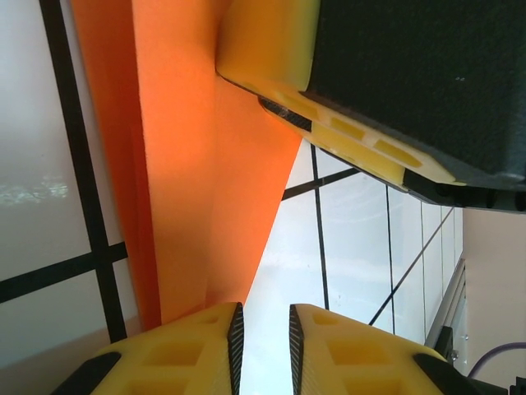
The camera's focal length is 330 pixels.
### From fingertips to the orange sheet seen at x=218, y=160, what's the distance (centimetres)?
4.8 centimetres

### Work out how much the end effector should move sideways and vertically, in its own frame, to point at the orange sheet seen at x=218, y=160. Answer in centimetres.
left: 1.4 centimetres, up: 3.9 centimetres

